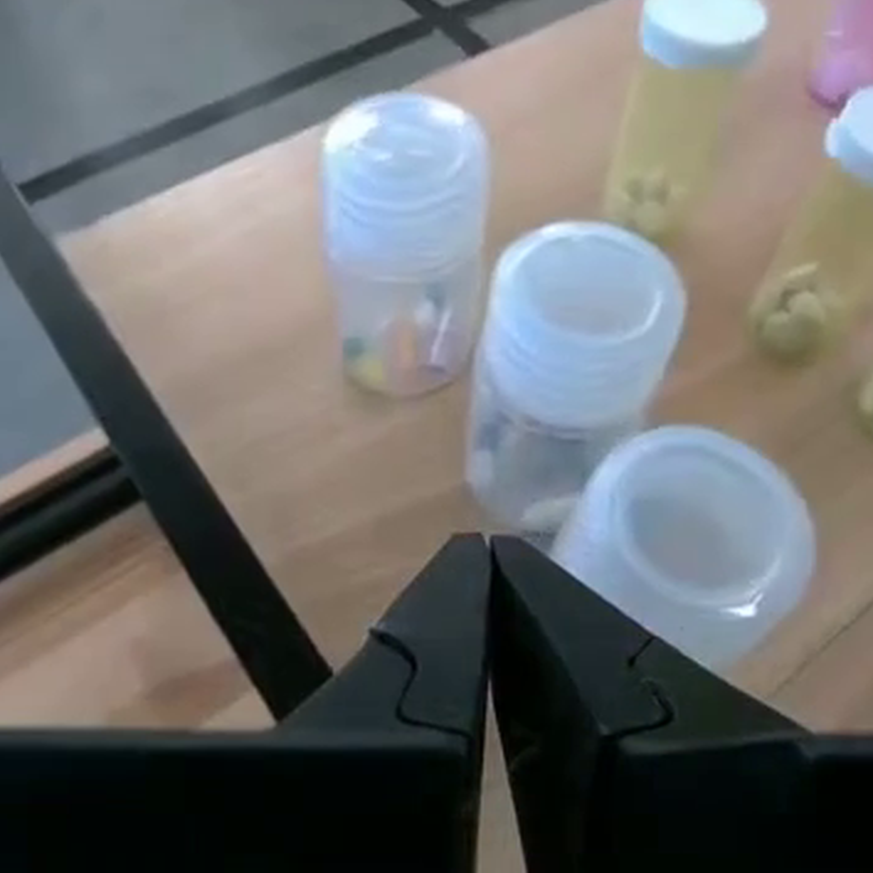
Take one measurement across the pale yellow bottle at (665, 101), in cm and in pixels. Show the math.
True span ≈ 2.3 cm
Edge pixels: (631, 87), (720, 123)
Apparent span = sqrt((720 - 631)^2 + (123 - 87)^2) = 96 px
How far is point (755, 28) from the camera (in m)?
0.170
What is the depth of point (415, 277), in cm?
16.2
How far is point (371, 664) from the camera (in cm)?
6.9
